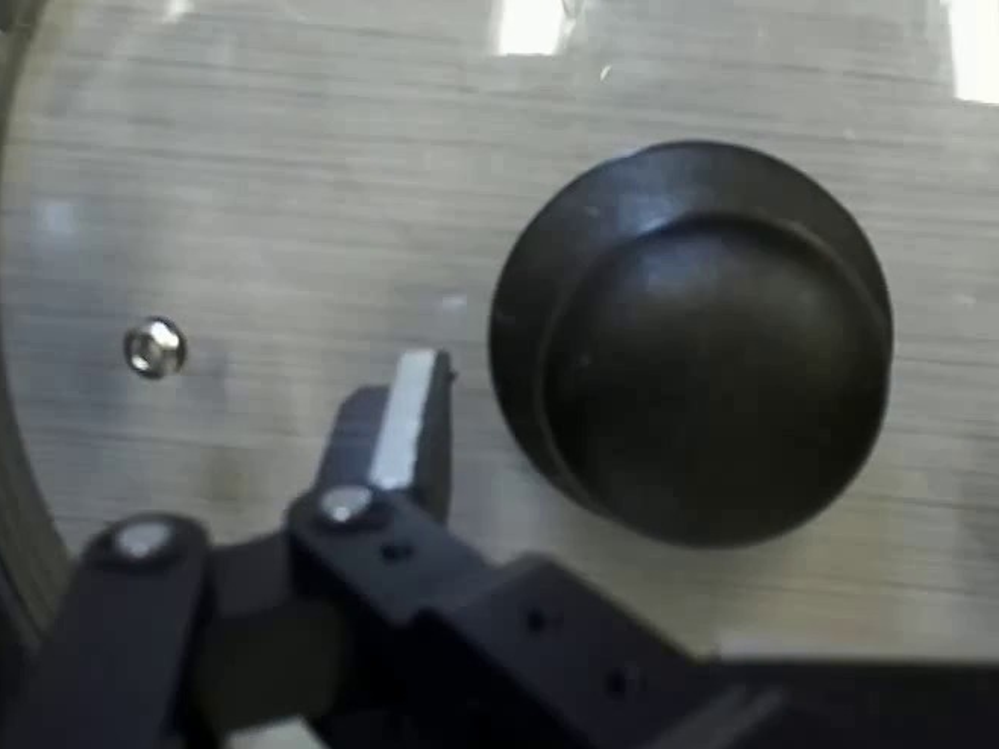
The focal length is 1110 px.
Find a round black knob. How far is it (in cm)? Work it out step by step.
Position in the image: (692, 302)
Edges: (674, 540), (707, 142)
Apparent size = √((707 − 674)² + (540 − 142)²) = 399 px
Real size ≈ 5.3 cm
Depth = focal length × real size / apparent size = 1110 × 5.3 / 399 = 14.7 cm
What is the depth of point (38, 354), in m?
0.201
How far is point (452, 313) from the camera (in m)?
0.198
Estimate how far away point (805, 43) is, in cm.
19.0
